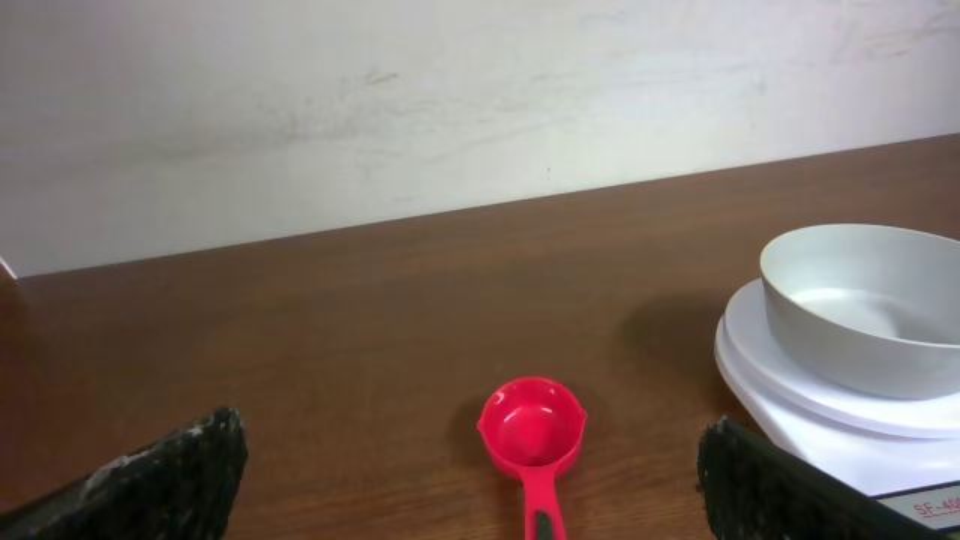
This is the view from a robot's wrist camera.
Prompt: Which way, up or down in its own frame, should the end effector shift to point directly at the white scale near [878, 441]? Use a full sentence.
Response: For pointing at the white scale near [878, 441], the required vertical shift in the gripper frame is down.

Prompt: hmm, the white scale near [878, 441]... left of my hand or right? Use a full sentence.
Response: Compared with the jaws, the white scale near [878, 441] is off to the right.

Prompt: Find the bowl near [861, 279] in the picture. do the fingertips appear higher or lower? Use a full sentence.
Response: The fingertips are lower in the picture.

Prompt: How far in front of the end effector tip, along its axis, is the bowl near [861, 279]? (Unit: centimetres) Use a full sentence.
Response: In the gripper's forward direction, the gap from the tips to the bowl near [861, 279] measures 20.7 centimetres.

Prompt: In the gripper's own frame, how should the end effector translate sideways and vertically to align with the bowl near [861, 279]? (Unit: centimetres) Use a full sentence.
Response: To line the gripper up with the bowl near [861, 279] in its own frame, it should move 24.6 centimetres to the right and 7.0 centimetres down.

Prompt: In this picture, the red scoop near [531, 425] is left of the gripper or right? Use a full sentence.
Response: From the hand's current position, the red scoop near [531, 425] is to the right.

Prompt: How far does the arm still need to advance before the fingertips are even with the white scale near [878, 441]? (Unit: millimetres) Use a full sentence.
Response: Depth-wise, along the approach, the white scale near [878, 441] lies in front of the fingers by 110 millimetres.

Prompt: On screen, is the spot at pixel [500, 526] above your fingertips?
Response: No.

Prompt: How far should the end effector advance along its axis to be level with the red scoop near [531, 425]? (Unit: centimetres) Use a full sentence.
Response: Along where the gripper points, the separation between its tips and the red scoop near [531, 425] is 15.9 centimetres.

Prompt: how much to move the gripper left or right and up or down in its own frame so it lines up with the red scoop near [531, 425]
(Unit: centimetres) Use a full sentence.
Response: To line the gripper up with the red scoop near [531, 425] in its own frame, it should move 3.2 centimetres to the right and 14.7 centimetres down.

